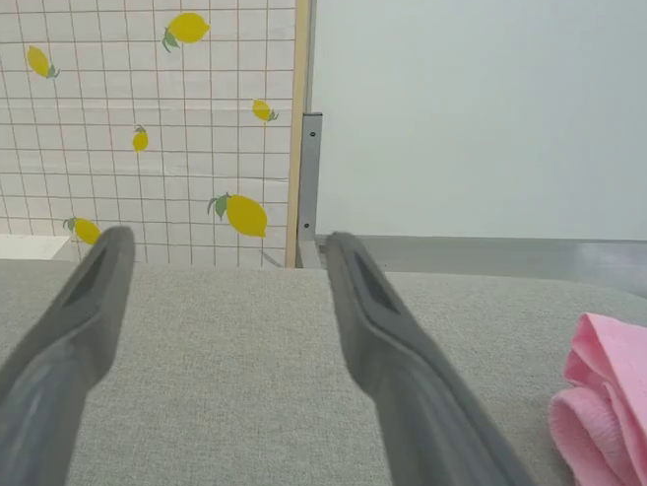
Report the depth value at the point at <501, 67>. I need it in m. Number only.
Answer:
1.021
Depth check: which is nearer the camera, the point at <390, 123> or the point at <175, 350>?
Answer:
point at <175, 350>
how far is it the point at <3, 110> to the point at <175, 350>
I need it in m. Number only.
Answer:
0.764
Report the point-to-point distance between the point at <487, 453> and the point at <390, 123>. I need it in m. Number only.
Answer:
1.026
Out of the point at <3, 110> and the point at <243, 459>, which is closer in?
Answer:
point at <243, 459>
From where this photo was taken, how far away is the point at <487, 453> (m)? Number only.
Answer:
0.070
